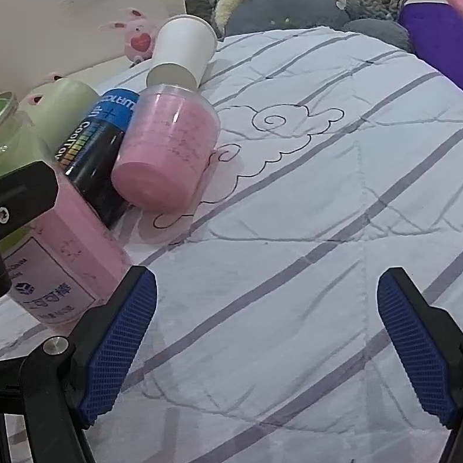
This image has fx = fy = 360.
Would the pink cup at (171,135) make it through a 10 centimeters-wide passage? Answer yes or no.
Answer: yes
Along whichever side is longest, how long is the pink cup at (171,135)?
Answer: 8.3 centimeters
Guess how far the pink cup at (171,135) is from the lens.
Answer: 21.7 centimeters
